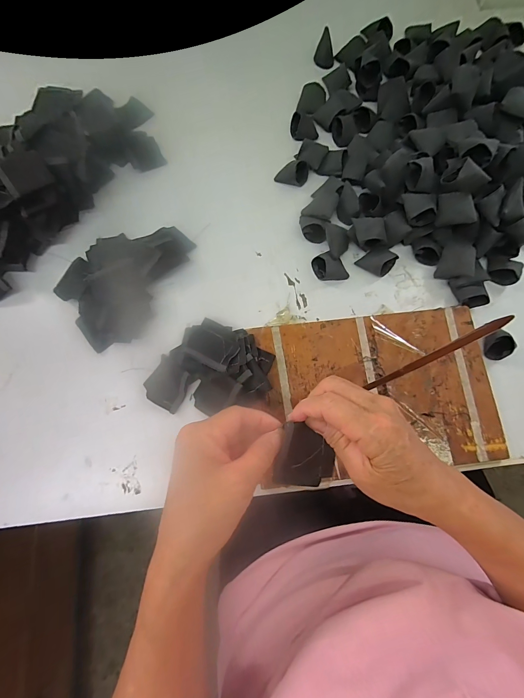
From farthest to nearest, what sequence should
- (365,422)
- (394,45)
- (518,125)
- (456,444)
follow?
(394,45) → (518,125) → (456,444) → (365,422)

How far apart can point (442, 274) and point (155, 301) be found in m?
0.356

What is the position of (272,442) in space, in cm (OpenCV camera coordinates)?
(0.7, 6.9, 23.3)

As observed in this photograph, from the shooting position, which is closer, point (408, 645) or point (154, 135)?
point (408, 645)

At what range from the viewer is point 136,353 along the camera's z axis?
0.380 meters

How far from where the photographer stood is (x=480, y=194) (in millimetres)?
387

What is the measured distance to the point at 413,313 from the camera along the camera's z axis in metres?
0.387

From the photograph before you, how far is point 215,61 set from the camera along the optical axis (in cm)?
51.8

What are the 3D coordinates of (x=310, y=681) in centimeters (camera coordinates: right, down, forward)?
(3.2, 22.0, 20.9)

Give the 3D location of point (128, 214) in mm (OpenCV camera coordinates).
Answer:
(-182, -183, 432)

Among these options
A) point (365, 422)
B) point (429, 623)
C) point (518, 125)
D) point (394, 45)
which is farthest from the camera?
point (394, 45)

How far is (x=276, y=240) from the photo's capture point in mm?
421

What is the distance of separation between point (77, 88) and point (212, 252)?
1.093 ft

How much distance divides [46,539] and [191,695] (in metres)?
0.773

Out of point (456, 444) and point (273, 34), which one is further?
point (273, 34)

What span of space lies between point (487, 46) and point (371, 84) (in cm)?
21.2

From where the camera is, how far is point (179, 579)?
7.51 inches

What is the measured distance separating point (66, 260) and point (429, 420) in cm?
48.2

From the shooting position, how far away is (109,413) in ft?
1.193

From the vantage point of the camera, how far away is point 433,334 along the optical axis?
1.239 ft

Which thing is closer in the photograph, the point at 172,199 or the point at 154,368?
the point at 154,368

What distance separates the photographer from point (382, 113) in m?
0.443

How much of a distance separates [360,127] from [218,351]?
0.388 m
